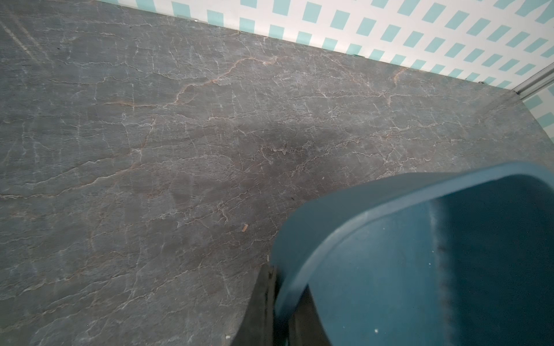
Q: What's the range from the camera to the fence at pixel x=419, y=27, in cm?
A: 41.2 centimeters
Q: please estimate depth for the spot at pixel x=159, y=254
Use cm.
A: 18.7 centimeters
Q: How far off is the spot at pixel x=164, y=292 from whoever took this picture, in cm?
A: 17.6 centimeters
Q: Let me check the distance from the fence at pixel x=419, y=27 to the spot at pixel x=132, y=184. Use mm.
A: 583 millimeters
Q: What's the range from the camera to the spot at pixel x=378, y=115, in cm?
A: 35.3 centimeters
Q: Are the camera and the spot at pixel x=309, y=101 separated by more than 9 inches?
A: yes
